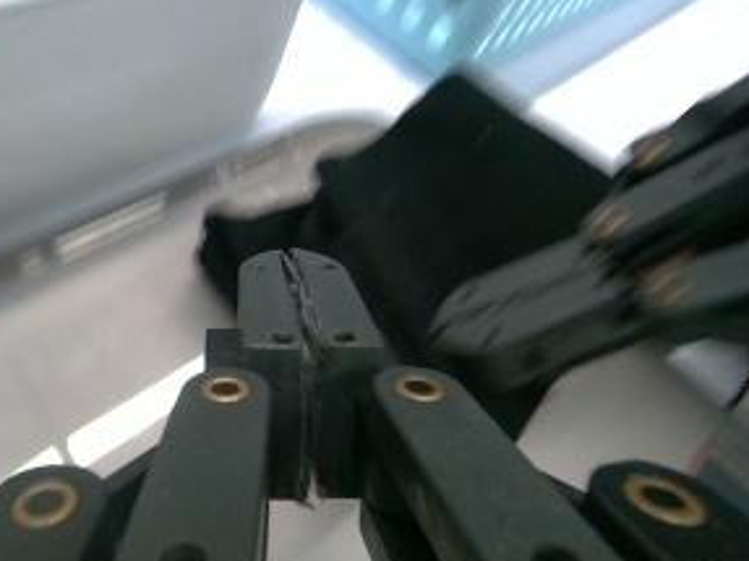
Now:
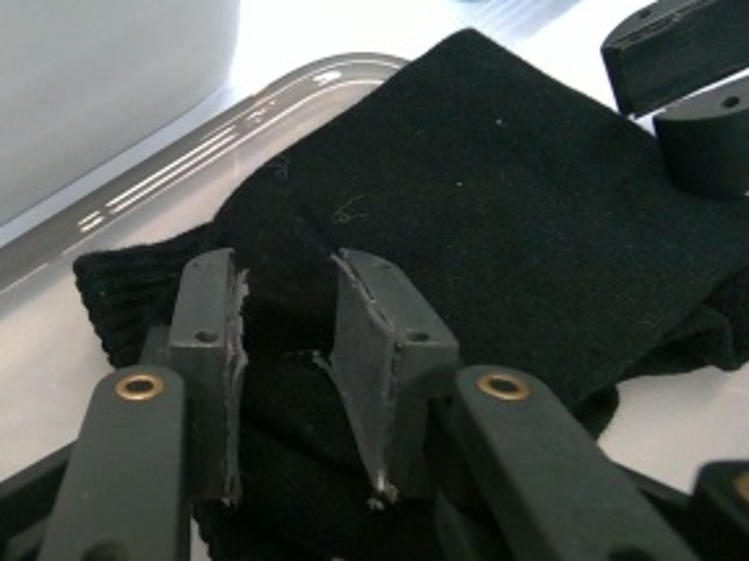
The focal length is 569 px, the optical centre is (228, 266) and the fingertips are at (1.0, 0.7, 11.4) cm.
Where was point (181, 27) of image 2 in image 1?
[243, 69]
